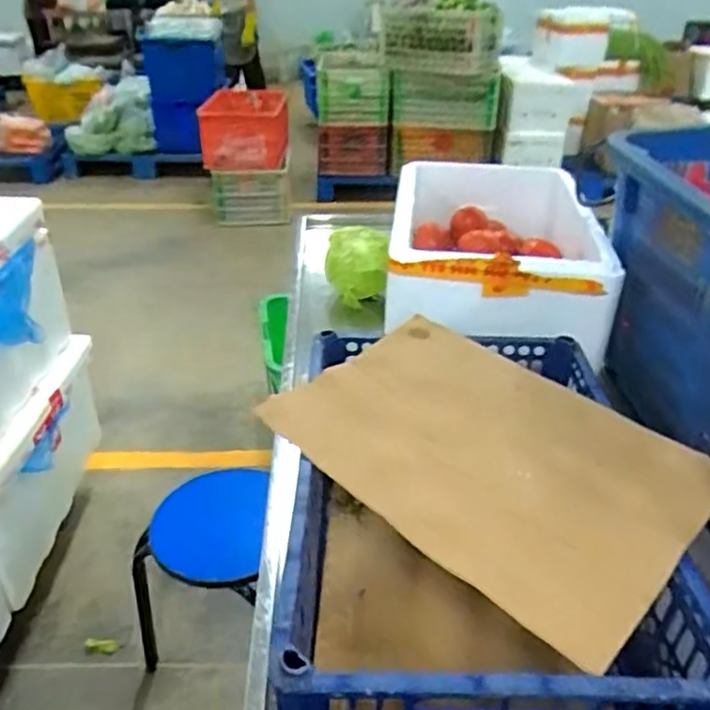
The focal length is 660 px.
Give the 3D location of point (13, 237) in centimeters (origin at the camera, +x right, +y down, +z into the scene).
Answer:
(-73.9, -25.5, 142.5)

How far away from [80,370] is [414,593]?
1.291 m

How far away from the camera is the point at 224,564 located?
45.36 inches

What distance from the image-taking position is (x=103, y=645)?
60.06 inches

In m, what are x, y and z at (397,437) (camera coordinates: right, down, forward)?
(0.042, 0.080, 0.644)

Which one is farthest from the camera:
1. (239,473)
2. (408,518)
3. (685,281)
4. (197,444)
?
(197,444)

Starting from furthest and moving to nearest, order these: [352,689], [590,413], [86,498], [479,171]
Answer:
[86,498] > [479,171] > [590,413] > [352,689]

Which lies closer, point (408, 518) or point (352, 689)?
point (352, 689)

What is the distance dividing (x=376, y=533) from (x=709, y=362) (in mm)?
411

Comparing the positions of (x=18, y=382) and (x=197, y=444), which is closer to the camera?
(x=18, y=382)

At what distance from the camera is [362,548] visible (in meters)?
0.714

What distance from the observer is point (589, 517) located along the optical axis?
0.551m

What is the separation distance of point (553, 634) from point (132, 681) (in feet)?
4.291

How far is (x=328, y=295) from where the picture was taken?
1234 millimetres

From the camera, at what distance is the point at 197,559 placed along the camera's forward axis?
3.920 ft

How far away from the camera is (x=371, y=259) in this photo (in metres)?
1.174

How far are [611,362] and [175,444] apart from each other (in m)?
1.631

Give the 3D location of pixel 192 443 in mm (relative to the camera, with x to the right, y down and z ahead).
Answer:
(-557, 303, 2251)

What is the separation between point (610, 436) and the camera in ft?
2.051

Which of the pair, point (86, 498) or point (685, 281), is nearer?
point (685, 281)

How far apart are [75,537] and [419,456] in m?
1.459

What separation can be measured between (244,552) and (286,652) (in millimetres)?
755

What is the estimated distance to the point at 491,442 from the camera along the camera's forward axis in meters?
0.625
